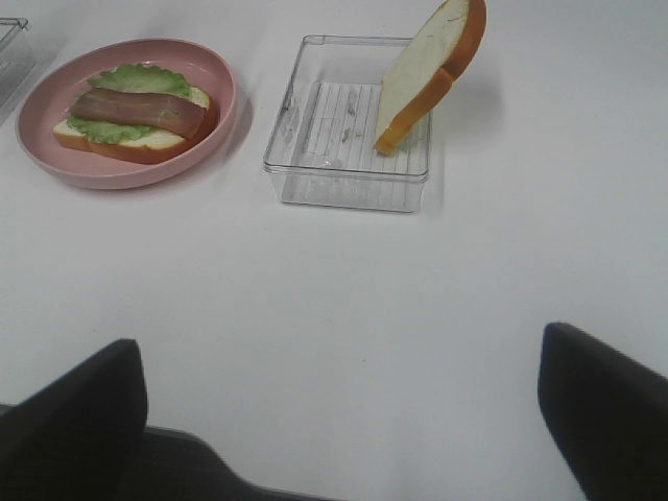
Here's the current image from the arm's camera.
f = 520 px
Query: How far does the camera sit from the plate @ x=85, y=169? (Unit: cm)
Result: Maybe 47.9 cm.
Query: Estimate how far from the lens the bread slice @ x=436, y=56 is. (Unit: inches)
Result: Roughly 16.5 in from the viewpoint.
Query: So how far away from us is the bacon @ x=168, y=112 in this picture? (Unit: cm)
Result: Its depth is about 47.2 cm.
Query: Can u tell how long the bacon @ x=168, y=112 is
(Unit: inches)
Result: 4.7 in, roughly.
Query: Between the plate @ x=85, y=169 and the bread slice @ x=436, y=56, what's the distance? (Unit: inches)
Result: Estimated: 12.8 in.
